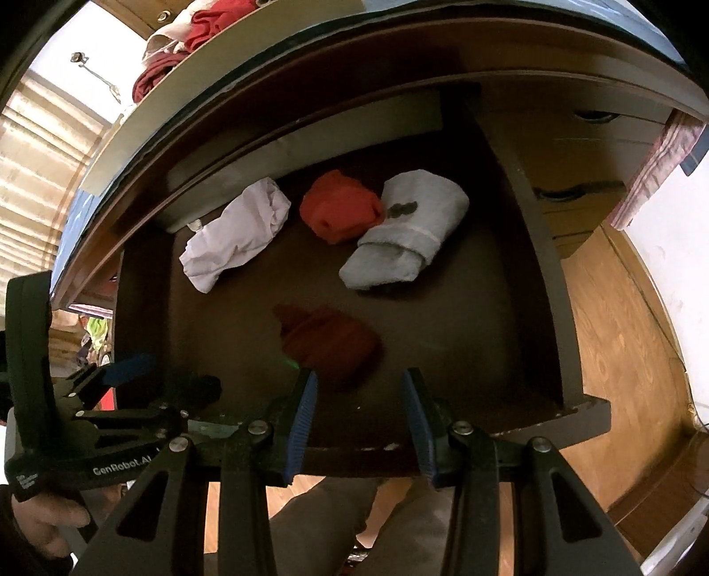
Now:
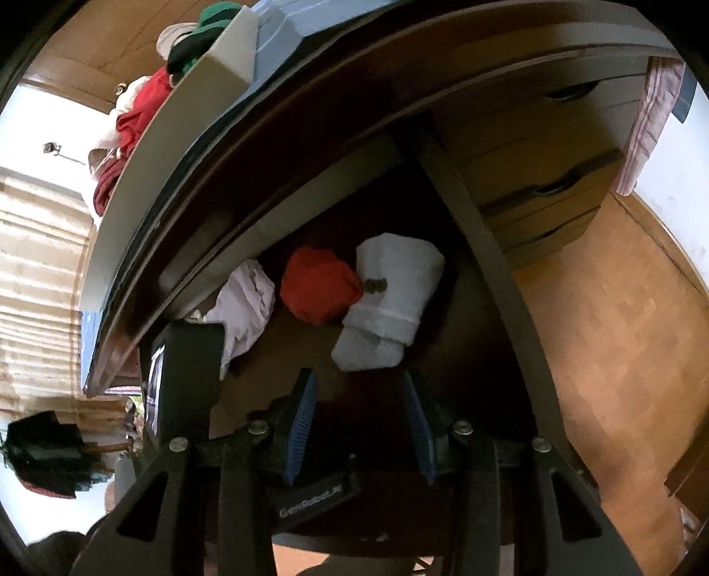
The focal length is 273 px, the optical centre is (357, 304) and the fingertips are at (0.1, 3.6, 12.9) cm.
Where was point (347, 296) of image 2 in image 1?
[369, 217]
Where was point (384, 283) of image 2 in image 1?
[414, 206]
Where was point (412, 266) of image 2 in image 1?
[442, 199]
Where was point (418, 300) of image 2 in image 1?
[443, 227]
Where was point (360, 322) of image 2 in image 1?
[384, 236]
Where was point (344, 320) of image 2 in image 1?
[360, 240]
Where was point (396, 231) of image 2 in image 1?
[431, 171]
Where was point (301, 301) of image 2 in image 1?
[326, 211]
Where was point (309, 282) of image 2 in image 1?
[339, 196]
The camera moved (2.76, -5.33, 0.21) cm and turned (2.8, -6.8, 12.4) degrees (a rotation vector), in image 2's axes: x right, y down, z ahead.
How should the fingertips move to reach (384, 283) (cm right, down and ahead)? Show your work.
In image 1: (414, 206)
Lens distortion: too large to triangulate
Depth by eye ~ 17.0 cm
Right of the camera = (x - centre x) * depth / focal length = (384 - 357) * 17.0 / 273 = 1.7 cm
Down from the camera = (y - centre y) * depth / focal length = (283 - 304) * 17.0 / 273 = -1.3 cm
From the fingertips = (right, down, depth) - fingertips = (1.7, -1.3, 17.0) - (0.1, 3.6, 12.9) = (1.6, -4.9, 4.1) cm
Between the fingers? no
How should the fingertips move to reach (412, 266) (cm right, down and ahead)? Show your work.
In image 1: (442, 199)
Lens distortion: too large to triangulate
Depth by eye ~ 16.4 cm
Right of the camera = (x - centre x) * depth / focal length = (412 - 357) * 16.4 / 273 = 3.3 cm
Down from the camera = (y - centre y) * depth / focal length = (266 - 304) * 16.4 / 273 = -2.3 cm
From the fingertips = (right, down, depth) - fingertips = (3.3, -2.3, 16.4) - (0.1, 3.6, 12.9) = (3.2, -5.9, 3.5) cm
Between the fingers? no
